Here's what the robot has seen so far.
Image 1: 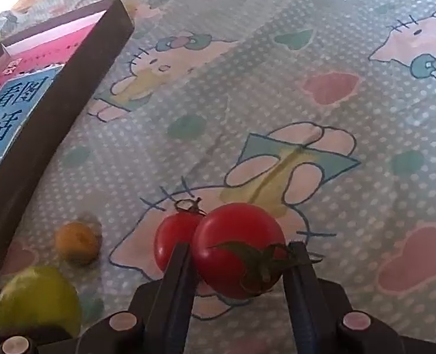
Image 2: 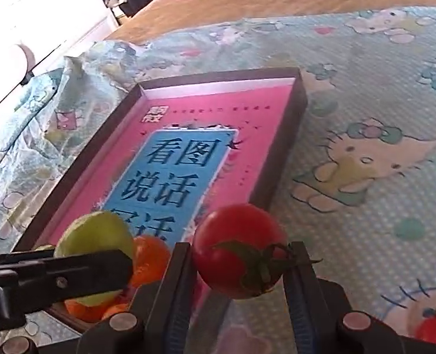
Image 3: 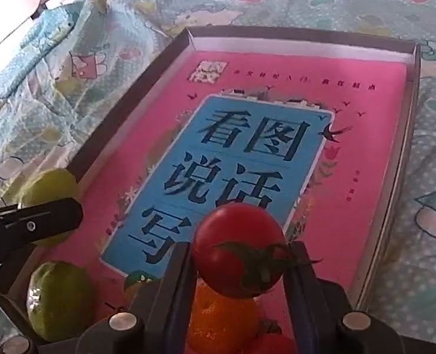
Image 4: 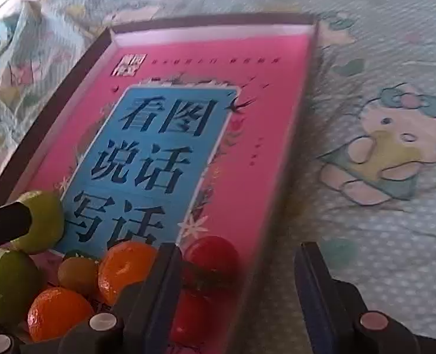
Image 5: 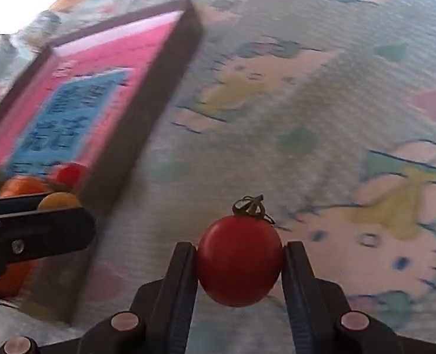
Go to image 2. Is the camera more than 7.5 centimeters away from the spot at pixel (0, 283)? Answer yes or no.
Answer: Yes
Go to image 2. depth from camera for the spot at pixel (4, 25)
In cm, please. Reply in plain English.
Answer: The spot at pixel (4, 25) sits about 117.3 centimeters away.
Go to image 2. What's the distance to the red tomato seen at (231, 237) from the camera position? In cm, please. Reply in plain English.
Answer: I'd estimate 10.5 centimeters.
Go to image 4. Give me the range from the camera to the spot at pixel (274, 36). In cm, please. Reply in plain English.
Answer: It's roughly 29.1 centimeters from the lens.
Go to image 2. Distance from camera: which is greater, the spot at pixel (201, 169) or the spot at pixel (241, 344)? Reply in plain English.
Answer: The spot at pixel (201, 169) is deeper.
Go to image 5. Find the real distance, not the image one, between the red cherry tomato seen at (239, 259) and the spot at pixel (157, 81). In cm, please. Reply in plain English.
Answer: Straight line: 19.8 centimeters.
